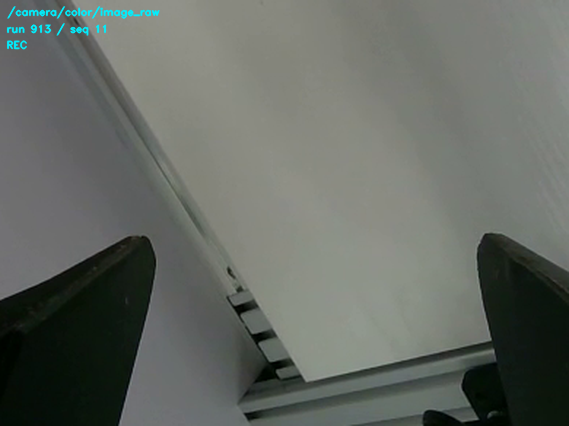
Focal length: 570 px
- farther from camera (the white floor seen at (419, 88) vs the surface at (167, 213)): surface at (167, 213)
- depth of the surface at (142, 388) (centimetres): 45.1
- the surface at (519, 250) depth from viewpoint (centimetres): 12.4
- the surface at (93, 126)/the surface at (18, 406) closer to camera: surface at (18, 406)
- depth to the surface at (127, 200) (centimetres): 48.7
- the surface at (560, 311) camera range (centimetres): 9.6
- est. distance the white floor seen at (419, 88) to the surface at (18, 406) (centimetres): 28.0
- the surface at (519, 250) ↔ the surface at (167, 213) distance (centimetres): 39.9
